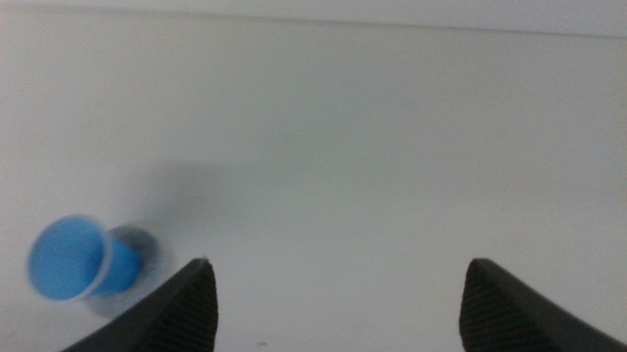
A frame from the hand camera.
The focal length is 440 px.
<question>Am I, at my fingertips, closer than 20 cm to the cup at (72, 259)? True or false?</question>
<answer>false</answer>
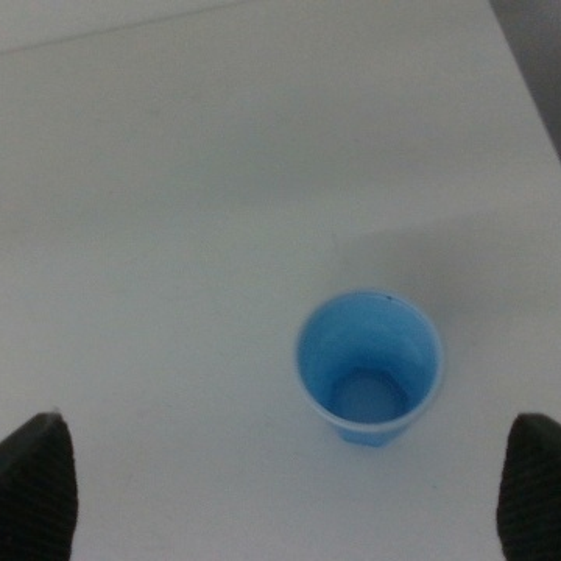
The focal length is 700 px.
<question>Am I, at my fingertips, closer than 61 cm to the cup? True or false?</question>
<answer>true</answer>
